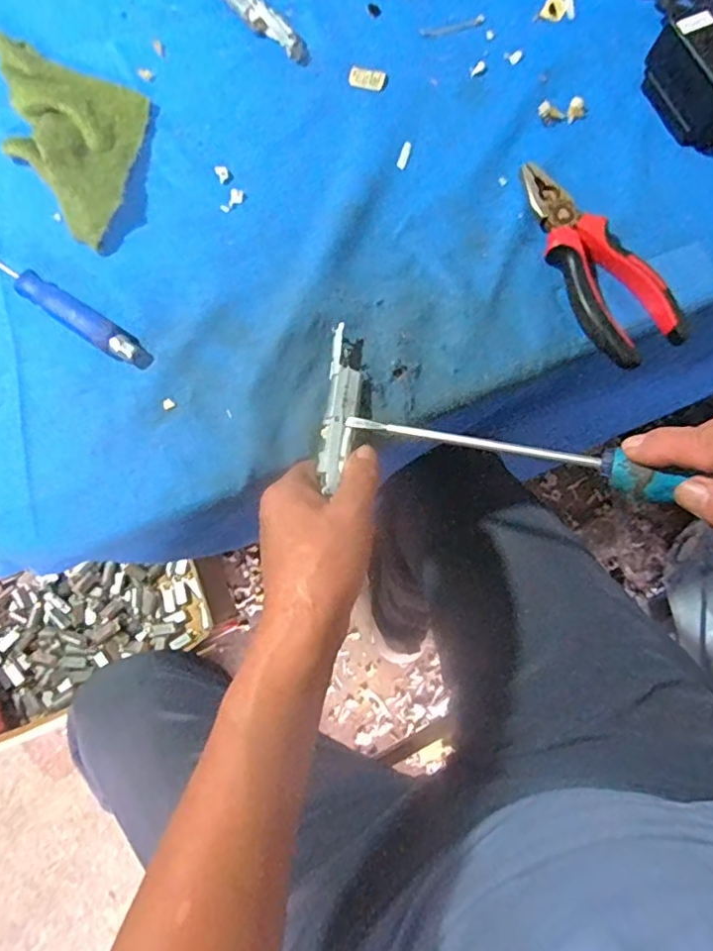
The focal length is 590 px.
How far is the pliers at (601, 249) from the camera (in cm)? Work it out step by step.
Opposite edges: (522, 164), (638, 366)
Actual size across the line of sight ≈ 15.7 cm
Size in pixels = √((638 − 522)² + (366 − 164)²) = 233 px
Distance from the camera = focal length × actual size ÷ size in pixels = 590 × 15.7 ÷ 233 = 39.8 cm
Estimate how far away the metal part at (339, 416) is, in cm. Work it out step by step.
Opposite edges: (345, 324), (322, 493)
Actual size across the line of sight ≈ 10.6 cm
Size in pixels = √((345 − 322)² + (493 − 324)²) = 171 px
Distance from the camera = focal length × actual size ÷ size in pixels = 590 × 10.6 ÷ 171 = 36.6 cm
